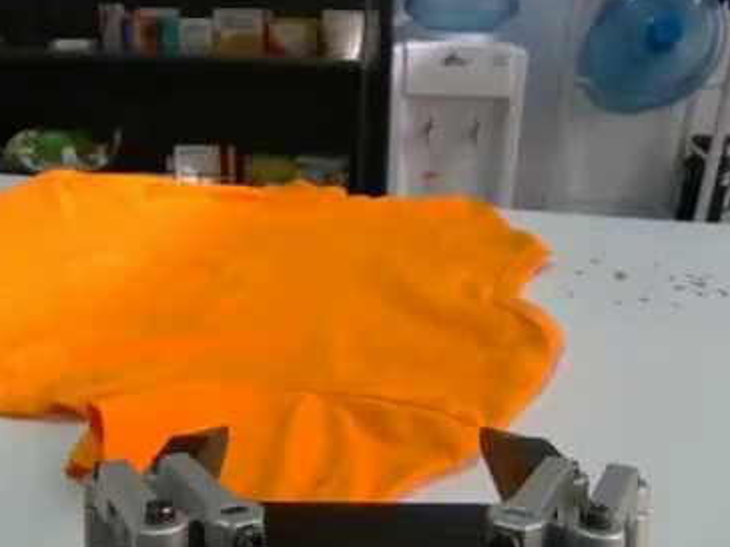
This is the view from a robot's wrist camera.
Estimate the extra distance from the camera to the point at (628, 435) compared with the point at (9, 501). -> ~61 mm.
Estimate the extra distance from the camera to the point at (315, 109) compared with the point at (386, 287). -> ~1422 mm.
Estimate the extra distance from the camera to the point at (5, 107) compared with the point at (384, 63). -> ~415 mm.
